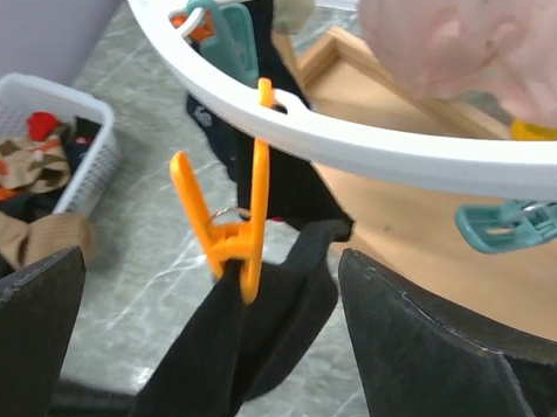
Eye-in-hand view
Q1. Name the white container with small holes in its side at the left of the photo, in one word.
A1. Basket

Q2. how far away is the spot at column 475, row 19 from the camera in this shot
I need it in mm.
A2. 401 millimeters

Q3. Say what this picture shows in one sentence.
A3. Black fabric hangs below a curved white rim with orange and teal clips, above a grey marbled surface with a basket of clothing and a tan box, while dark gripper fingers show at the bottom.

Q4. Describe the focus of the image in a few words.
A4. Somewhat soft and slightly blurry

